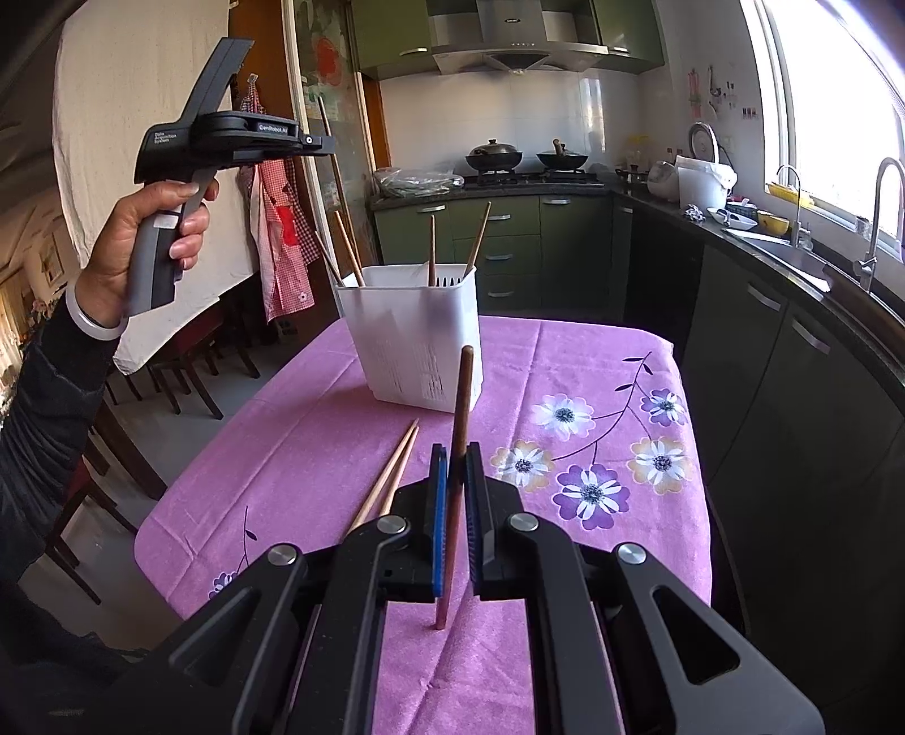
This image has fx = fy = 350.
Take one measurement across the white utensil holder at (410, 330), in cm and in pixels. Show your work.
True size: about 16.2 cm
Opposite edges: (405, 265), (415, 406)
Size in the image = sqrt((415 - 405)^2 + (406 - 265)^2) = 141 px
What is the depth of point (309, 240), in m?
1.233
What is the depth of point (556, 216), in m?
1.617
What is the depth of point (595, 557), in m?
0.070
